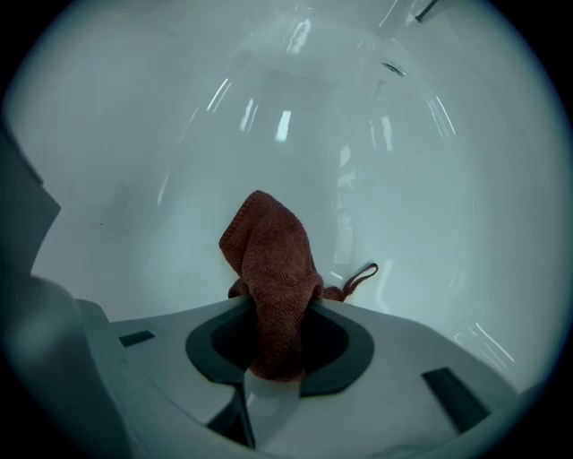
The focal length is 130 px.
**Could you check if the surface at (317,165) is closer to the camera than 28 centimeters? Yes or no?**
yes

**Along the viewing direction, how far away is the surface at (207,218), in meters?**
It's 0.149 meters away.

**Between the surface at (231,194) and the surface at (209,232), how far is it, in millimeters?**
I'd say 53 millimeters.

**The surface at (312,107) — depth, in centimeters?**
The camera is 15.4 centimeters from the surface at (312,107).

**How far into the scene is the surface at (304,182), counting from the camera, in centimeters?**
Somewhere near 15.6 centimeters.

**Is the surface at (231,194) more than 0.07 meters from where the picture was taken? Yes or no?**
yes

